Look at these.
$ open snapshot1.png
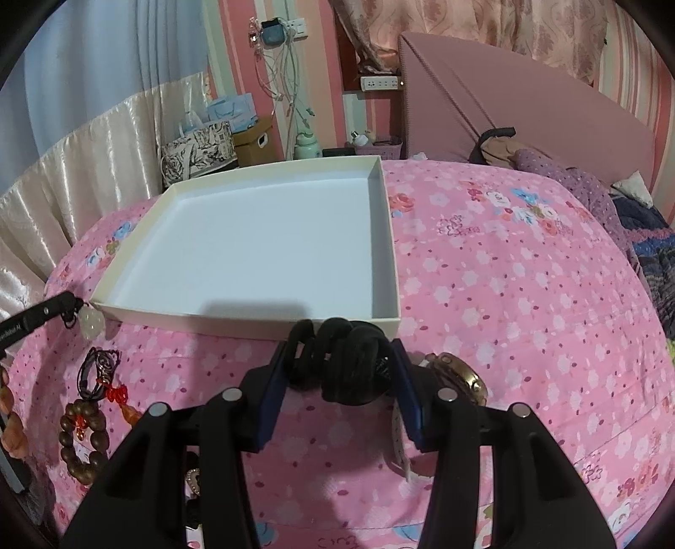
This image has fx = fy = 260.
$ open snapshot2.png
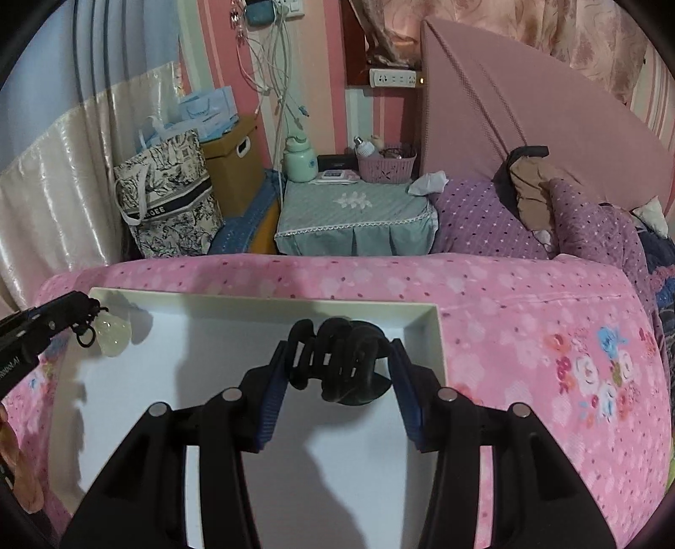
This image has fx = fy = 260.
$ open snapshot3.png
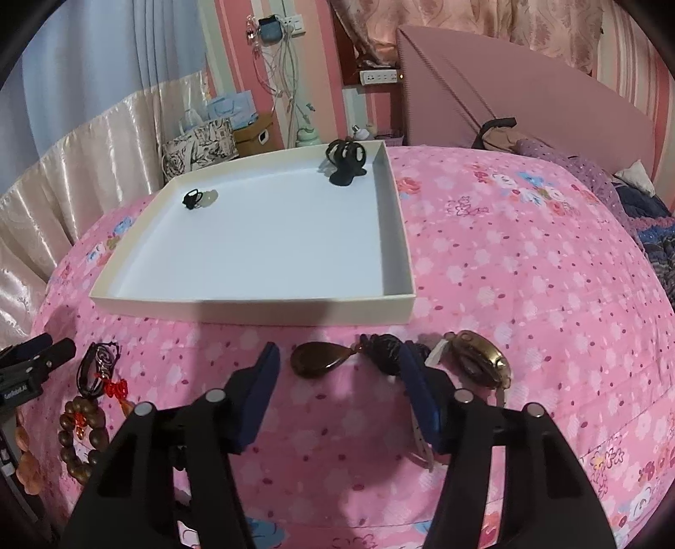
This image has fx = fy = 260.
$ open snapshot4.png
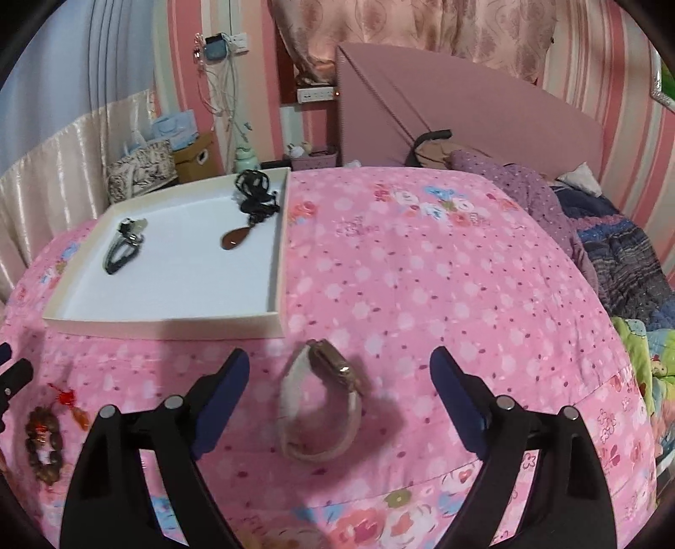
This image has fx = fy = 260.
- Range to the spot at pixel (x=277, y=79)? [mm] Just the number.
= 803
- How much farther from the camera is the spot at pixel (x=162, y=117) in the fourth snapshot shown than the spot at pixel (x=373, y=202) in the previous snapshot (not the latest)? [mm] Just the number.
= 503
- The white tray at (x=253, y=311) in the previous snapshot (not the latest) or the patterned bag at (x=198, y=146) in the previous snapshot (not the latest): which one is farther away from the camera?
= patterned bag
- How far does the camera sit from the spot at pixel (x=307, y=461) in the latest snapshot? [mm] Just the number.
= 132
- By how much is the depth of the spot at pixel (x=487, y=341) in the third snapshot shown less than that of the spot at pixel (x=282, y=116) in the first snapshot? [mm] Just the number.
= 819
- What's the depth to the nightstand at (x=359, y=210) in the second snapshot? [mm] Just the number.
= 737
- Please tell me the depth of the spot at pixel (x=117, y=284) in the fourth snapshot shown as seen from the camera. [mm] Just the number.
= 234
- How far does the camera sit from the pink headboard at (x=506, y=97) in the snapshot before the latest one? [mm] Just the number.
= 692
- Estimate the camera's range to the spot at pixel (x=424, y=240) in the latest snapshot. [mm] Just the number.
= 260
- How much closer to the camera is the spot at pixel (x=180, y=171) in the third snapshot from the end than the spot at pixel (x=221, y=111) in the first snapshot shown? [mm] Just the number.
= 339
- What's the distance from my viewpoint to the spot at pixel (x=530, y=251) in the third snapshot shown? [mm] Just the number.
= 186
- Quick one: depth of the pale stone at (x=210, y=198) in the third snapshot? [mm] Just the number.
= 314
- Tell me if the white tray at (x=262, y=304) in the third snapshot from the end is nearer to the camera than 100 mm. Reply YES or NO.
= NO.
